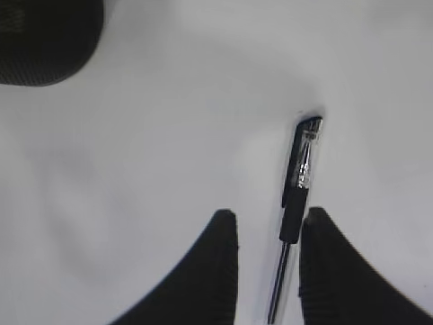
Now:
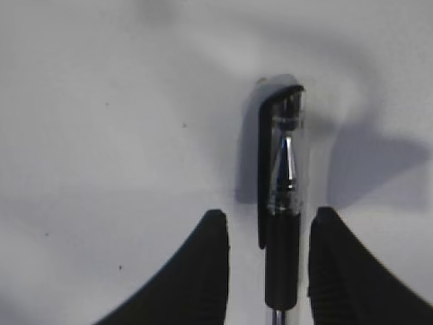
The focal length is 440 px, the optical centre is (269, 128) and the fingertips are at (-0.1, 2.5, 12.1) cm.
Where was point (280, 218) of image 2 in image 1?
[297, 187]
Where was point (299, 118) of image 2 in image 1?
[317, 133]
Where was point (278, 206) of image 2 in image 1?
[298, 181]
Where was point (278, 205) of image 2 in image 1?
[297, 180]
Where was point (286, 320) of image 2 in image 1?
[289, 250]
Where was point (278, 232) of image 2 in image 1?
[295, 195]
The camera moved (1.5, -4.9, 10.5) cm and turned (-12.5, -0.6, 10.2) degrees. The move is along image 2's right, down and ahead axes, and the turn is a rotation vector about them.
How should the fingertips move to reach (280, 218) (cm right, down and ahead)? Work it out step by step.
Same point in image 1: (297, 187)
Lens distortion: small
Without the rotation = (297, 187) rotated by (12.5, 0.6, -10.2) degrees = (303, 85)
Disparity in y = 85 - 218 = -133 px
Pixels from centre = 85 - 128 = -43 px
Depth = (focal length · move down - pixels from centre · move ahead) / disparity = (440 · (-4.9) - (-43) · 10.5) / (-133) = (-2156 - (-451.5)) / (-133) = -1704.5 / (-133) = 12.8 cm
Right of the camera = (x - centre x) · depth / focal length = (280 - 269) · 12.8 / 440 = 0.3 cm
Down from the camera = (y - centre y) · depth / focal length = (218 - 128) · 12.8 / 440 = 2.6 cm
From the fingertips = (right, down, depth) - fingertips = (0.3, 2.6, 12.8) - (-0.1, 2.5, 12.1) = (0.4, 0.1, 0.7) cm
Would closing now pinch that exact spot? maybe
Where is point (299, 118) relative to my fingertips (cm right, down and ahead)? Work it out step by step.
Same point in image 1: (317, 133)
Lens distortion: small
Without the rotation = (317, 133) rotated by (12.5, 0.6, -10.2) degrees = (314, 27)
Disparity in y = 27 - 118 = -91 px
Pixels from centre = 27 - 128 = -101 px
Depth = (focal length · move down - pixels from centre · move ahead) / disparity = (440 · (-4.9) - (-101) · 10.5) / (-91) = (-2156 - (-1060.5)) / (-91) = -1095.5 / (-91) = 12.0 cm
Right of the camera = (x - centre x) · depth / focal length = (299 - 269) · 12.0 / 440 = 0.8 cm
Down from the camera = (y - centre y) · depth / focal length = (118 - 128) · 12.0 / 440 = -0.3 cm
From the fingertips = (right, down, depth) - fingertips = (0.8, -0.3, 12.0) - (-0.1, 2.5, 12.1) = (0.9, -2.8, -0.1) cm
Would closing now pinch that exact spot? no
